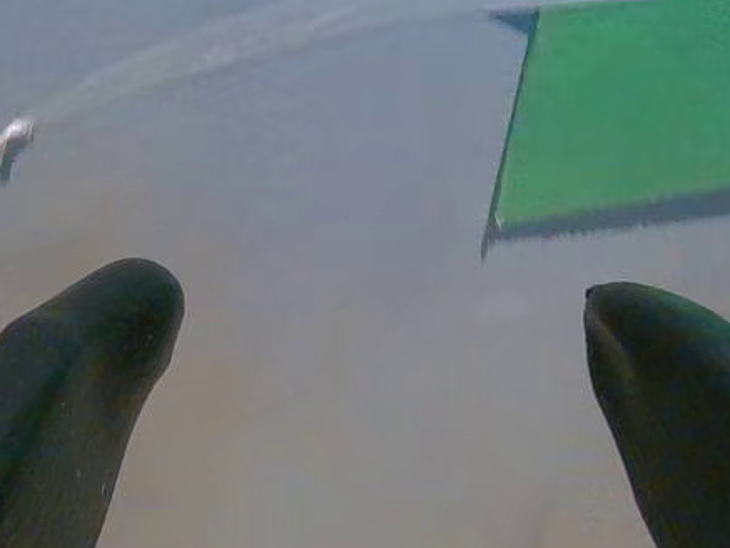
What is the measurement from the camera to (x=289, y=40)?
0.196m

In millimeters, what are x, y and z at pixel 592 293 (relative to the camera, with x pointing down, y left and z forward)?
(3, -36, 110)

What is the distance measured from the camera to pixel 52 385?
0.066 m

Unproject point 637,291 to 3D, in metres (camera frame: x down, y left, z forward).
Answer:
(0.002, -0.039, 0.100)

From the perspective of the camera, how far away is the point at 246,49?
0.635 feet

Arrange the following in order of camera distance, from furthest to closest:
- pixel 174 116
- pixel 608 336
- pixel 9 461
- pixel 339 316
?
pixel 339 316 → pixel 174 116 → pixel 608 336 → pixel 9 461

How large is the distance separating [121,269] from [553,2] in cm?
17.8

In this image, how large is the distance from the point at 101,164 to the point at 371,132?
89 millimetres

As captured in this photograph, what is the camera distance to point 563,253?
307mm

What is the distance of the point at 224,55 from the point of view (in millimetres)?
193

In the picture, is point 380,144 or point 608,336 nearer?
point 608,336

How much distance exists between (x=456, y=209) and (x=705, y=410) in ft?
0.643

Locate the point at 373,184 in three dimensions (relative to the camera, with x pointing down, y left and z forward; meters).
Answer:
(-0.032, -0.003, 0.246)

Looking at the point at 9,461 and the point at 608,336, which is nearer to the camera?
the point at 9,461

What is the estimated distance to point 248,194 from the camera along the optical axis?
0.230 metres

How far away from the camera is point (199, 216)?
0.752 ft

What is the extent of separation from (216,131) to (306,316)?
0.099 meters

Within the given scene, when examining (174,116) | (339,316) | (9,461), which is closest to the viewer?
(9,461)

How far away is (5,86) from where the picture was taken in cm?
17.6

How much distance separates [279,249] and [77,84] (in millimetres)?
96

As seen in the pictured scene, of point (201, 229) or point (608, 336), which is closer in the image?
point (608, 336)

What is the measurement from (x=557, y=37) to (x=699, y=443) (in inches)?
7.16

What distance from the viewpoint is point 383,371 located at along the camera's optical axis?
328mm
